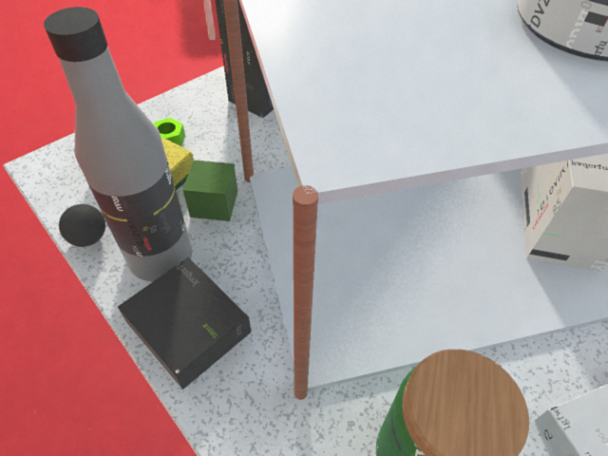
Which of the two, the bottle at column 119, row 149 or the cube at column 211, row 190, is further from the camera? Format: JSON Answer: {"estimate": "cube"}
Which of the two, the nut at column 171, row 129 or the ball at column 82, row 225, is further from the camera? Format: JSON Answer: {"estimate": "nut"}
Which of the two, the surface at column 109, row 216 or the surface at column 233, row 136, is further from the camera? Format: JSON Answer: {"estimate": "surface at column 233, row 136"}
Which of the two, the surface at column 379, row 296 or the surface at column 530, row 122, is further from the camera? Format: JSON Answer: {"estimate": "surface at column 379, row 296"}
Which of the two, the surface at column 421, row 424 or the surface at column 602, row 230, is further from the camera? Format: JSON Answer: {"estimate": "surface at column 602, row 230"}
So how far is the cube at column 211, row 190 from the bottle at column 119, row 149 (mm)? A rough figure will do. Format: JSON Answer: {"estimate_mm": 137}
